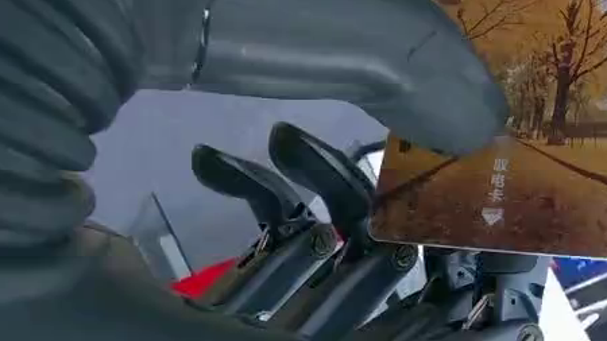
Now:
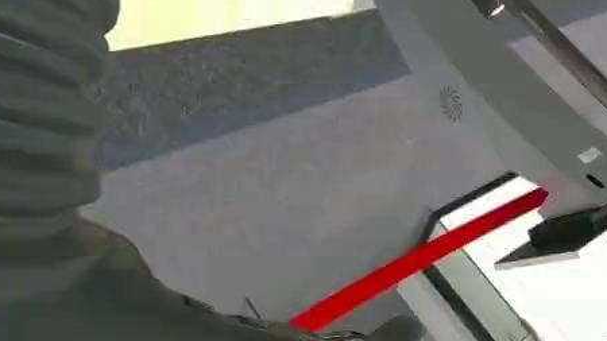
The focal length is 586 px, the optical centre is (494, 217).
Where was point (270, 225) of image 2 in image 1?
[203, 125]
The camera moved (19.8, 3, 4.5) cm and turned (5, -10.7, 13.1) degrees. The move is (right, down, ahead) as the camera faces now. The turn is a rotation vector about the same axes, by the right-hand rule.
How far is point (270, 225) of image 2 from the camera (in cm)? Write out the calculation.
Same point in image 1: (203, 125)
Lens distortion: small
With the camera's turn undone = (203, 125) rotated by (-5, 10.7, -13.1) degrees = (323, 232)
Disparity in x = 323 - 270 = 53 px
Pixels from centre = 323 - 494 = -171 px
Depth = (focal length · move right - pixels from centre · move ahead) / disparity = (586 · 19.8 - (-171) · 4.5) / 53 = (11602.8 - (-769.5)) / 53 = 12372.3 / 53 = 233.4 cm
